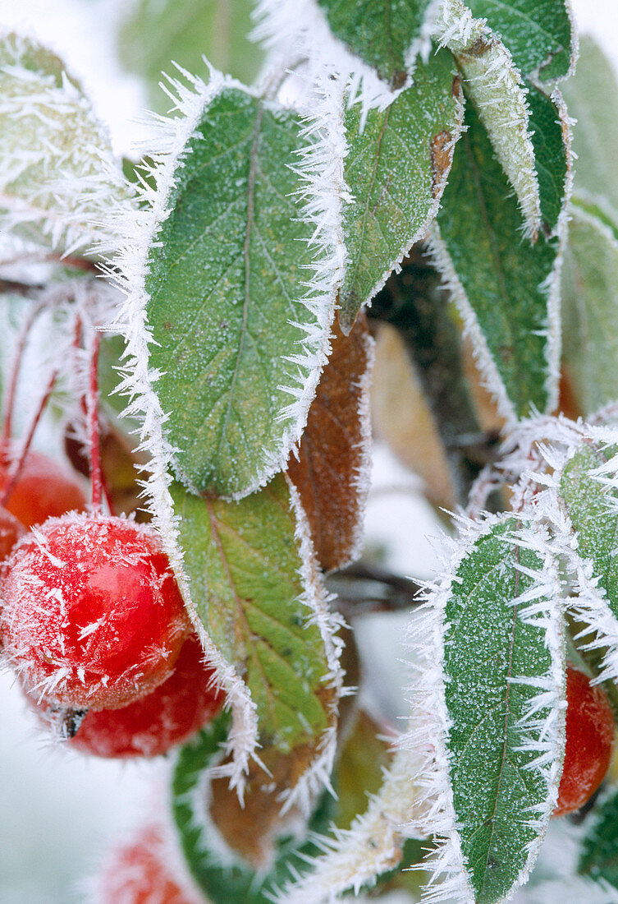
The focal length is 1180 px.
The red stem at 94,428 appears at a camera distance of 11.5 cm.
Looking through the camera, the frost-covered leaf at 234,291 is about 10.4 cm away.
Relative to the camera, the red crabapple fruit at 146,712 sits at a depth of 12.1 cm.
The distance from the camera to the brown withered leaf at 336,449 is 11.3 cm.
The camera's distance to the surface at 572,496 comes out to 10.5 cm.
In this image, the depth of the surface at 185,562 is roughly 10.2 cm.
